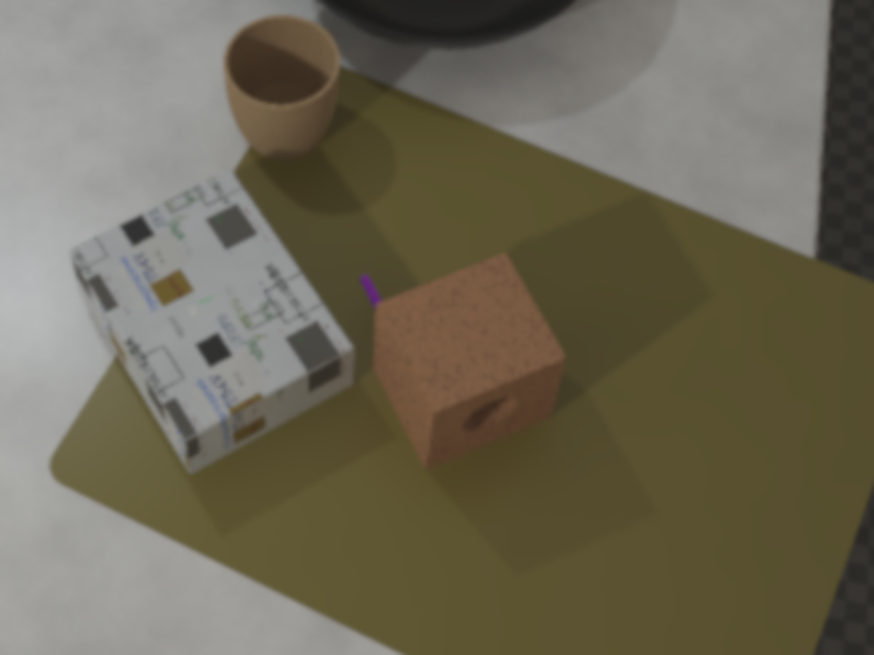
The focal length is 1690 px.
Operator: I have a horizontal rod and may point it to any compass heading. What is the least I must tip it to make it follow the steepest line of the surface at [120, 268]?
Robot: Around 0 deg
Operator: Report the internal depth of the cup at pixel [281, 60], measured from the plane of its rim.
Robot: Around 4.7 cm
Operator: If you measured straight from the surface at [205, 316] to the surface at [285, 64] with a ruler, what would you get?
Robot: Around 15.7 cm
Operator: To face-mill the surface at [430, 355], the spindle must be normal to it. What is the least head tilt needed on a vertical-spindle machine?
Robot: Around 0 deg
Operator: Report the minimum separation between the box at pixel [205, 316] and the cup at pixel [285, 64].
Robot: Around 2.8 cm
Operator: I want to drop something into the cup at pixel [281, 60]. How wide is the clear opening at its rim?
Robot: Around 5.1 cm
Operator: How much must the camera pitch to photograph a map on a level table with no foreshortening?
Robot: Around 28 deg
